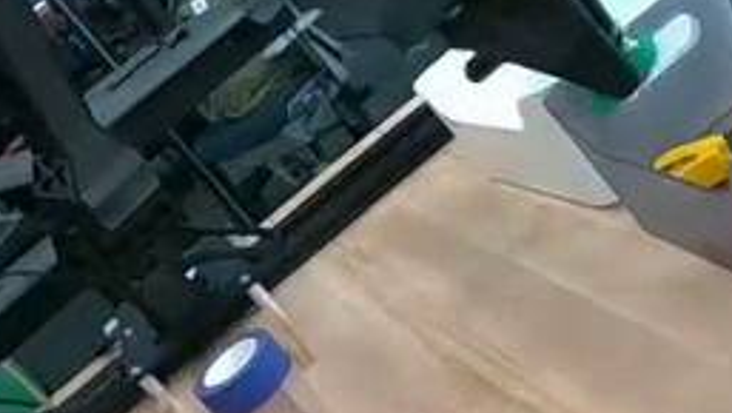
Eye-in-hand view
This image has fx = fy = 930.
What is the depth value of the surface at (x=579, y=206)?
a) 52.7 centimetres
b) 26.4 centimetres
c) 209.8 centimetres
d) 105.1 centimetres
a
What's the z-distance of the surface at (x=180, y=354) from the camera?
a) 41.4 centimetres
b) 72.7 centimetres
b
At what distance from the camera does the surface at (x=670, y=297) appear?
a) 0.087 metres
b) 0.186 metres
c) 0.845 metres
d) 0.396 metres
d
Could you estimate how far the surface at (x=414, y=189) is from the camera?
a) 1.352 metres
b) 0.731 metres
b
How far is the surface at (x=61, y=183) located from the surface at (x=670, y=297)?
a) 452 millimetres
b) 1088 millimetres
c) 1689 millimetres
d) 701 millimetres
a
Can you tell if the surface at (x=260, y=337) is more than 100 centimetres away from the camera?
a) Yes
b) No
b
